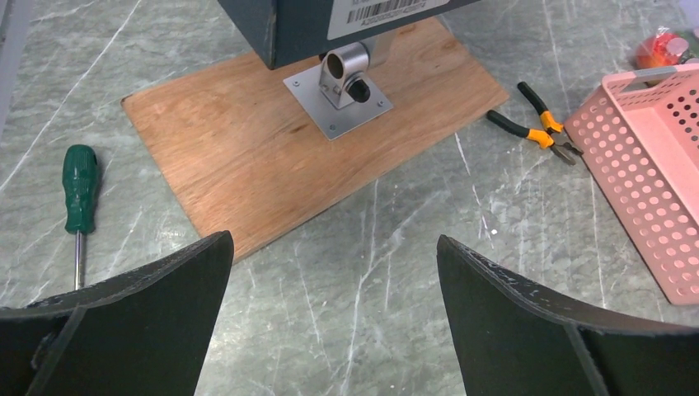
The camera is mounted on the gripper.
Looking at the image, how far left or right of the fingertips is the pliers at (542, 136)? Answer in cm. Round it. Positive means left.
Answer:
-27
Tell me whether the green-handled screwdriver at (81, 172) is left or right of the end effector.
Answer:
left
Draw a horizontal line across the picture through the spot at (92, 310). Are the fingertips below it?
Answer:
no
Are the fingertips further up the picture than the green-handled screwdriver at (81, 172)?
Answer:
no
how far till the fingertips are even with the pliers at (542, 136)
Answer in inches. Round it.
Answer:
11
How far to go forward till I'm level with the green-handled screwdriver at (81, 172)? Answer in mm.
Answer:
147
